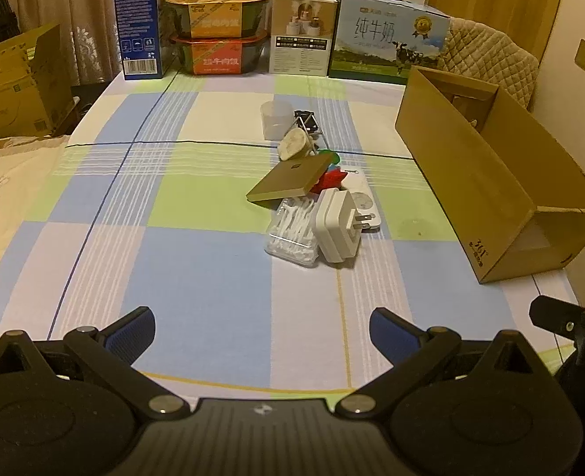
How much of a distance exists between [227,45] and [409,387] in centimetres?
66.2

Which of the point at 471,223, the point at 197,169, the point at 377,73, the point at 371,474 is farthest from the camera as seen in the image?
the point at 377,73

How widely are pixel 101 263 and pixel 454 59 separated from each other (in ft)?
3.090

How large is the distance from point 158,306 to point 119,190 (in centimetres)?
18.9

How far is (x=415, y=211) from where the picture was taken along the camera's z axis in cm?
43.1

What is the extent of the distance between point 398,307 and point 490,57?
0.849 metres

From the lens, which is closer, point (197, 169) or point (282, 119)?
point (197, 169)

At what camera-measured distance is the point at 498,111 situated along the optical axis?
0.517 metres

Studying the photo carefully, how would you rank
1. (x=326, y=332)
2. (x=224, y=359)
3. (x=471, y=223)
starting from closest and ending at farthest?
(x=224, y=359) < (x=326, y=332) < (x=471, y=223)

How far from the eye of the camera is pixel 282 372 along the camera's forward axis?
274 mm

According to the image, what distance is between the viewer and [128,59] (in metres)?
0.555

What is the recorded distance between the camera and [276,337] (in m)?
0.295

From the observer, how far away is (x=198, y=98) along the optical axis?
0.559 metres

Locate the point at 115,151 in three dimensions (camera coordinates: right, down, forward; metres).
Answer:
(-0.271, -0.134, 0.443)

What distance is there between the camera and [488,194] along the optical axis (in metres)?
0.335

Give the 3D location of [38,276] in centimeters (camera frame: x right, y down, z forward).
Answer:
(-28.6, 4.6, 29.0)

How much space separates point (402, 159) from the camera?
1.666 feet

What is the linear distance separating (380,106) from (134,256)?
53.7 centimetres

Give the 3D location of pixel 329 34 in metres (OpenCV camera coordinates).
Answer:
(0.086, -0.424, 0.595)

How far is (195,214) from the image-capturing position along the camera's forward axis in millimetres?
381

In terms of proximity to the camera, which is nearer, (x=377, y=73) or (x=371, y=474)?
(x=371, y=474)

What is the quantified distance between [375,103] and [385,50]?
0.148 m

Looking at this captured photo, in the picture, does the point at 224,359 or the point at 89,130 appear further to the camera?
the point at 89,130
